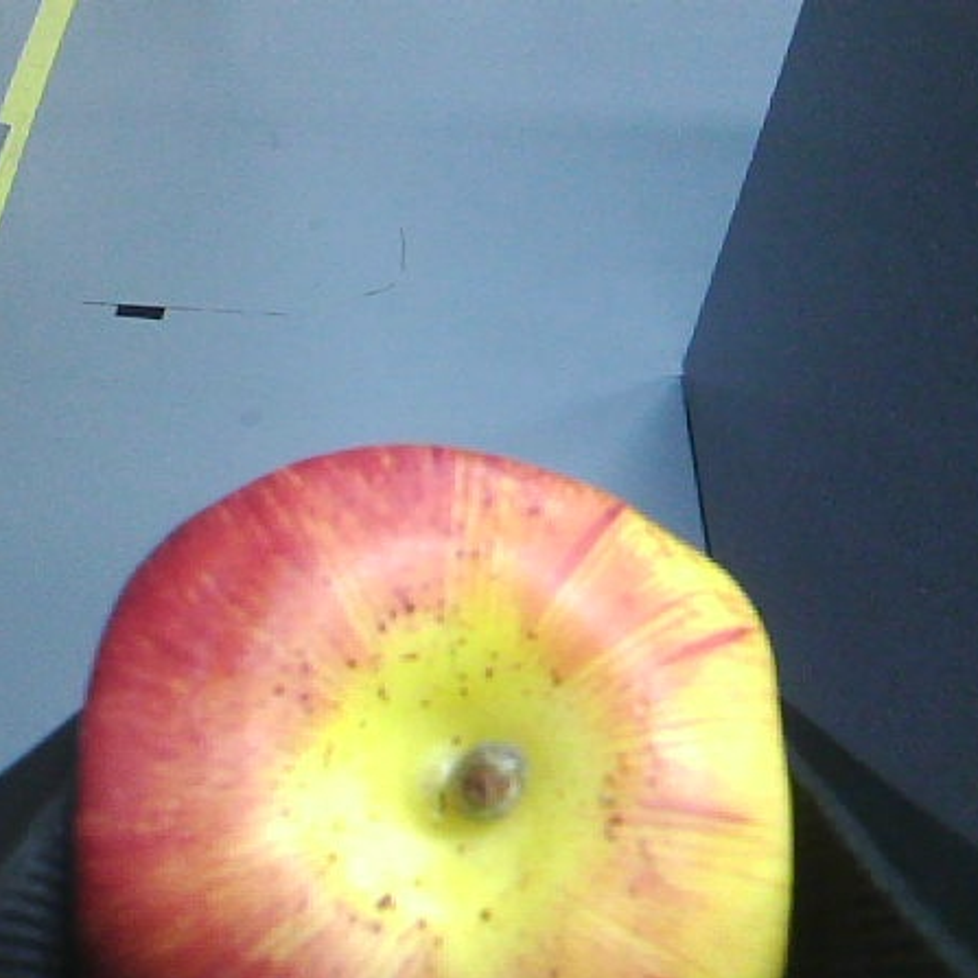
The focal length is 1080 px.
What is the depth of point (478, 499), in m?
0.108
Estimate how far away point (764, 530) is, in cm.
106.4
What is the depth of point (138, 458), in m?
1.305
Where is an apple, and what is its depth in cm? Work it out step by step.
Pixel: (434, 782)
Edges: (79, 747), (782, 747)
Size in the image = 782 - 79 = 703 px
True size ~ 6.7 cm
Distance from the camera = focal length * true size / size in the image = 1080 * 6.7 / 703 = 10.3 cm
